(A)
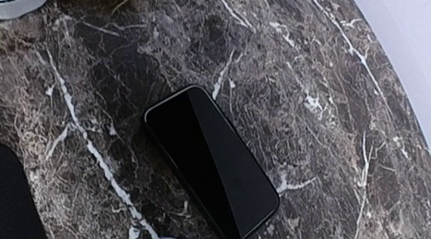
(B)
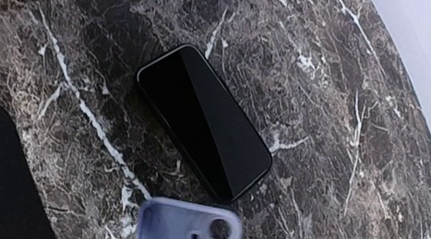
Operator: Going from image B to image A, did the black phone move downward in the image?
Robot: Yes.
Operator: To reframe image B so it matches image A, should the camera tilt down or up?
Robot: Up.
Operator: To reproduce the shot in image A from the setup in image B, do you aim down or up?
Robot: Up.
